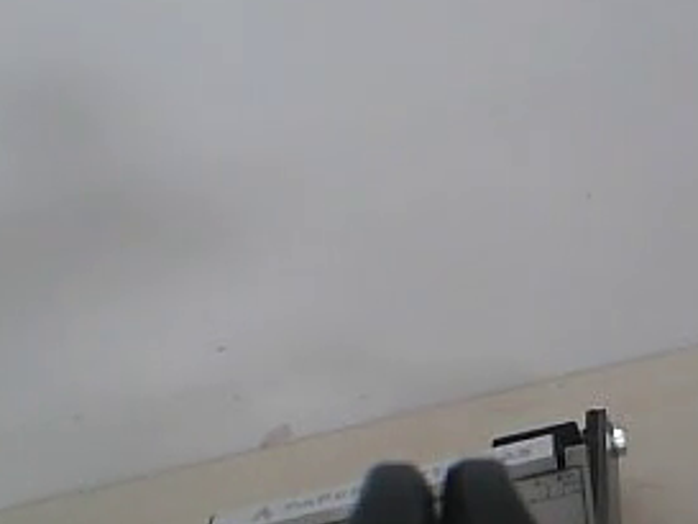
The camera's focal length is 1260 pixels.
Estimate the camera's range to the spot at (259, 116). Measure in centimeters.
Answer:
Its depth is about 65.9 cm.
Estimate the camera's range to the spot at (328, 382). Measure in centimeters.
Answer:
Its depth is about 72.3 cm.
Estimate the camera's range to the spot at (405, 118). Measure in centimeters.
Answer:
Its depth is about 64.8 cm.
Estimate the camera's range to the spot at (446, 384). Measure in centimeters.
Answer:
Its depth is about 71.4 cm.
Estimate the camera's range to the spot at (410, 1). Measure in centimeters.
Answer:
Its depth is about 62.1 cm.
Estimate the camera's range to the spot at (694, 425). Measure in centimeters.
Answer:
Its depth is about 61.0 cm.
